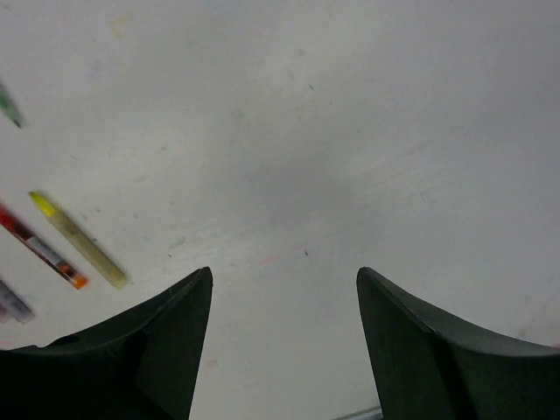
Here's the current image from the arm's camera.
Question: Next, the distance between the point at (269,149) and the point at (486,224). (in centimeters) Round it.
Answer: 17cm or so.

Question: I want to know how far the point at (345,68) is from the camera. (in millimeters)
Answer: 233mm, roughly.

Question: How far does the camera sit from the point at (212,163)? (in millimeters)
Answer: 260mm.

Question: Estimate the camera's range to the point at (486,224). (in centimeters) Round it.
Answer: Approximately 25cm.

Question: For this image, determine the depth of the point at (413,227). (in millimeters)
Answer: It's 260mm away.

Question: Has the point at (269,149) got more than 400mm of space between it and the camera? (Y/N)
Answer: N

